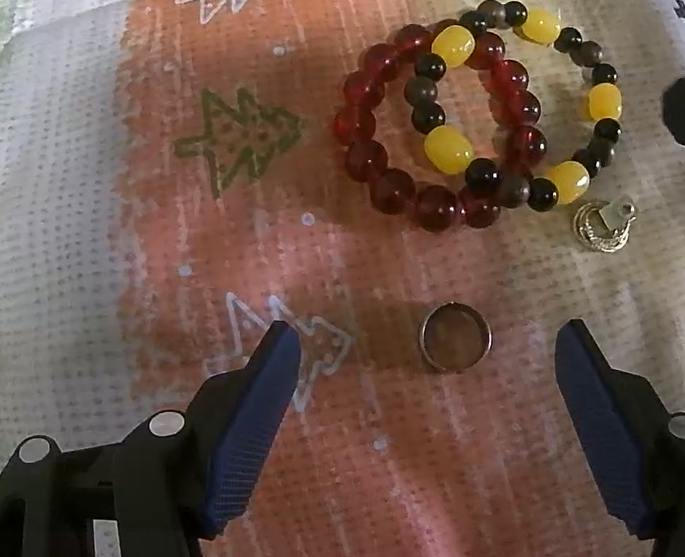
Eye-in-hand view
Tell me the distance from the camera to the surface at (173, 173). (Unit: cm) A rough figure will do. 15 cm
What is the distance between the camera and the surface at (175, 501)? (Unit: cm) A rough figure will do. 7 cm
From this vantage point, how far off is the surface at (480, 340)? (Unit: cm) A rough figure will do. 14 cm
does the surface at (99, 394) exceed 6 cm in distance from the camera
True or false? true
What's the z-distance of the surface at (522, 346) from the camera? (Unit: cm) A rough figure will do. 13 cm
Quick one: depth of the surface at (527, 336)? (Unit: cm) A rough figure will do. 13 cm
